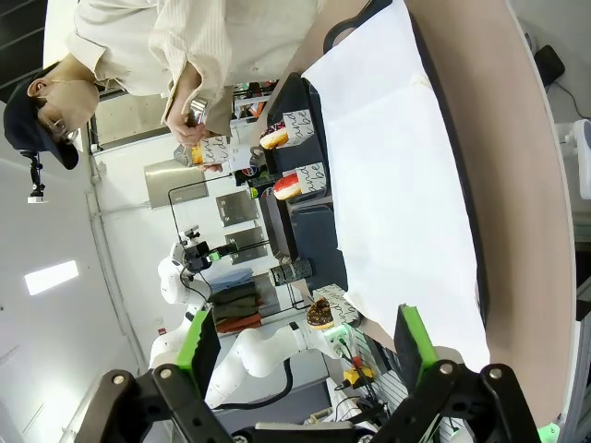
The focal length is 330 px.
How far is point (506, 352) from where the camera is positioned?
287 mm

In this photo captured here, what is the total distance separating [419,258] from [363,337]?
763 millimetres

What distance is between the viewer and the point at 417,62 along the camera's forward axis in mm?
288

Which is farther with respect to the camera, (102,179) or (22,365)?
(102,179)

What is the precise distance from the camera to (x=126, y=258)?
4.258 meters

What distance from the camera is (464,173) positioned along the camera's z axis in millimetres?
298

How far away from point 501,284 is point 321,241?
47.3 centimetres

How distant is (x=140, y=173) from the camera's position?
4286 millimetres

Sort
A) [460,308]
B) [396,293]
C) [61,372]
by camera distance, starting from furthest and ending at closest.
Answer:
1. [61,372]
2. [396,293]
3. [460,308]

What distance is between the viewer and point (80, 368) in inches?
114.24

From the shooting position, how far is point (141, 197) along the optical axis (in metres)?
4.300

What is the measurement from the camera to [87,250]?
3.711 meters

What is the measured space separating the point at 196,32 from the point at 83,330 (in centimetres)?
388.4

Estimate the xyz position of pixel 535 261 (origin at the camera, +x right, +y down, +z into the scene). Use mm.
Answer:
(208, 29, 238)

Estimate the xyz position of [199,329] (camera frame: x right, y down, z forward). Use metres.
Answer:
(-0.036, 0.038, 0.118)

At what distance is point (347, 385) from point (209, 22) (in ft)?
4.670

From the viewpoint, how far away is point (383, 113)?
1.232ft

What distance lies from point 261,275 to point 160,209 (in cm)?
171.9

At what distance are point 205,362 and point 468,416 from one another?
0.093 metres

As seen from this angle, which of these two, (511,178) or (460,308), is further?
(460,308)

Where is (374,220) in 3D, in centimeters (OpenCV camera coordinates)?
(10.8, -1.1, 45.4)

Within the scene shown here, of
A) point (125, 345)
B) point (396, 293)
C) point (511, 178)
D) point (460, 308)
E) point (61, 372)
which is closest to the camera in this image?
point (511, 178)
